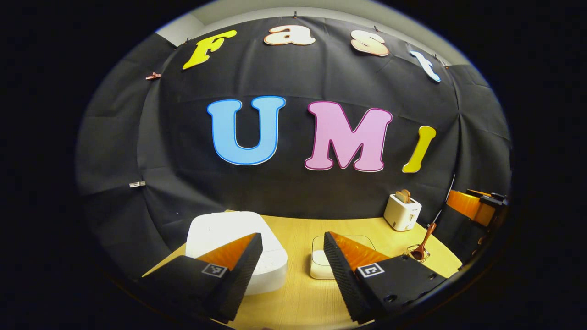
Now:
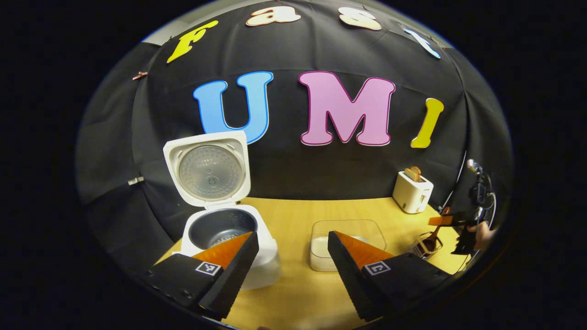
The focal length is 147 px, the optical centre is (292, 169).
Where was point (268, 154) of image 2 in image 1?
[273, 174]
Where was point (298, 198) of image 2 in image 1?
[296, 216]
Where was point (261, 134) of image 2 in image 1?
[269, 157]
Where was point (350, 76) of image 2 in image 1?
[353, 107]
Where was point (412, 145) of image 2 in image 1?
[404, 170]
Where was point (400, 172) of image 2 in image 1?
[391, 195]
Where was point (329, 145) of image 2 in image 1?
[329, 170]
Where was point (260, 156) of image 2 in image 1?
[266, 176]
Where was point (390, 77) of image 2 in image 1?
[388, 107]
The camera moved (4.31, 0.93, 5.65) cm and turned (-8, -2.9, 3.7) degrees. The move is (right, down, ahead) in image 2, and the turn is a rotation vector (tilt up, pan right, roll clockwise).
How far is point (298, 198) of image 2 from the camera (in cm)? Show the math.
Same point in image 1: (296, 216)
Lens distortion: too large to triangulate
Depth by eye ≈ 70.6 cm
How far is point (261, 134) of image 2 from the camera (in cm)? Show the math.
Same point in image 1: (269, 157)
Lens distortion: too large to triangulate
Depth by eye ≈ 52.1 cm
